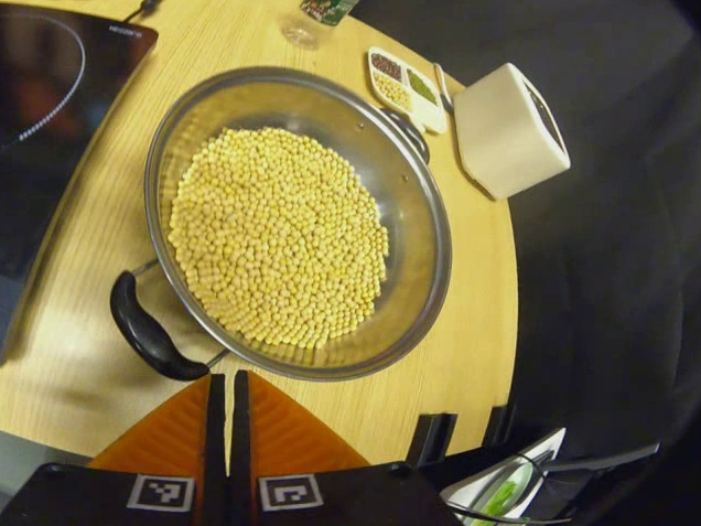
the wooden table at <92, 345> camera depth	149 millimeters
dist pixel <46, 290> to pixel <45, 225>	49 millimeters
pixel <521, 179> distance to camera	380 millimeters
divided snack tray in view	yes
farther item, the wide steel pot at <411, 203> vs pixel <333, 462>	the wide steel pot at <411, 203>
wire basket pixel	no wire basket visible
